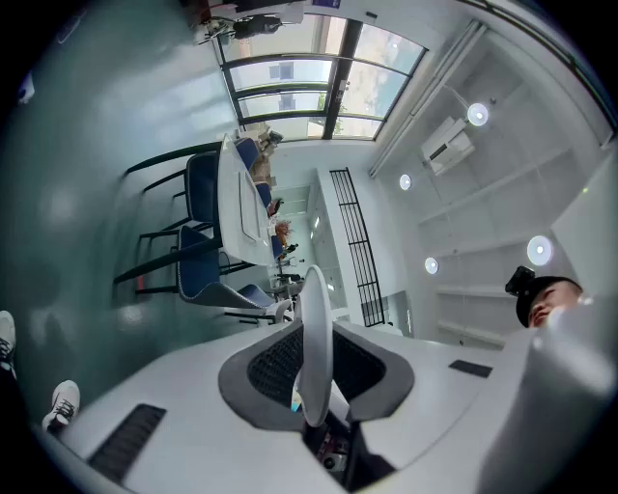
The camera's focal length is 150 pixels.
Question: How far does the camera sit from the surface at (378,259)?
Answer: 471.0 centimetres

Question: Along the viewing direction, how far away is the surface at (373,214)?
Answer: 493.6 centimetres

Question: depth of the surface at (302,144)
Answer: 389.4 centimetres

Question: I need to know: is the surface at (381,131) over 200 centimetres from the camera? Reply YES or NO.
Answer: YES

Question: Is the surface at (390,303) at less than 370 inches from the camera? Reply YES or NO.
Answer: YES

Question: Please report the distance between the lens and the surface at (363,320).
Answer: 432.4 centimetres

